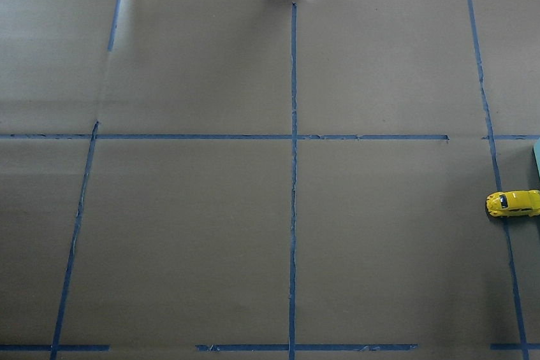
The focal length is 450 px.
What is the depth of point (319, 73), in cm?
95.2
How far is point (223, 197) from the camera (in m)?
0.852
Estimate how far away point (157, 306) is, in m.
0.779
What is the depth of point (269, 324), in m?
0.768
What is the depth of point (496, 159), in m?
0.887
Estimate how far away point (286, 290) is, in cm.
79.0
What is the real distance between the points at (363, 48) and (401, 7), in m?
0.143
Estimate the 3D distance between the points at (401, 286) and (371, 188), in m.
0.191
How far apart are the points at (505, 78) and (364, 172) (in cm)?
38.1
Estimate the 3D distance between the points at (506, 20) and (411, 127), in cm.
36.3
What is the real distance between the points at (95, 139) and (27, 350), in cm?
40.2
